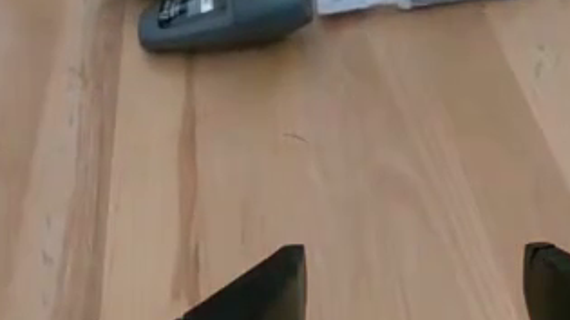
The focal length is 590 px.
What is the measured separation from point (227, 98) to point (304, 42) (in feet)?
0.204

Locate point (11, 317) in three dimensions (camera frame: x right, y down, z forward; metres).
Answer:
(-0.127, 0.074, 0.292)

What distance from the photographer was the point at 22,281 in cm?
30.3

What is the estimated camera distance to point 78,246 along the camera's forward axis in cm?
30.9

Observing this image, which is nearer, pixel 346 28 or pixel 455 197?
pixel 455 197

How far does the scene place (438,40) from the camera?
35.5cm

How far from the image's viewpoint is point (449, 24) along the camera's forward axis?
362 millimetres

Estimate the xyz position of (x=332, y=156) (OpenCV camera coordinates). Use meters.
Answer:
(0.026, -0.002, 0.316)

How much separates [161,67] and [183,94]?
0.099 ft

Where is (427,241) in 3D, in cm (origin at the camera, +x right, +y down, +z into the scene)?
(6.9, 3.9, 27.6)

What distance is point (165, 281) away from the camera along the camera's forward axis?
0.945 ft

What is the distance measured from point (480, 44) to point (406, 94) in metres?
0.061

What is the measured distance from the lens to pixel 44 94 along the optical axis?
38.3cm

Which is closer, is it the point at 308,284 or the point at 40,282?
the point at 308,284

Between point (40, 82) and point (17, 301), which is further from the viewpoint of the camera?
point (40, 82)

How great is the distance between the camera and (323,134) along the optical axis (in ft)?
1.068

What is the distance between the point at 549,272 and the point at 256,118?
0.860 ft

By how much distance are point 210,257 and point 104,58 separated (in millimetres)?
171

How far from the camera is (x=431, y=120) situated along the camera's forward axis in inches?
12.55

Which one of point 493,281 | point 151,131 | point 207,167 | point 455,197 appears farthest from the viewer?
point 151,131

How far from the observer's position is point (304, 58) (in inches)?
14.36

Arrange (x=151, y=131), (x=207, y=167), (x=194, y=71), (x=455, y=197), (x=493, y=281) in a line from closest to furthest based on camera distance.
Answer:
(x=493, y=281)
(x=455, y=197)
(x=207, y=167)
(x=151, y=131)
(x=194, y=71)

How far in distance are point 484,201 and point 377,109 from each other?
8.2 cm
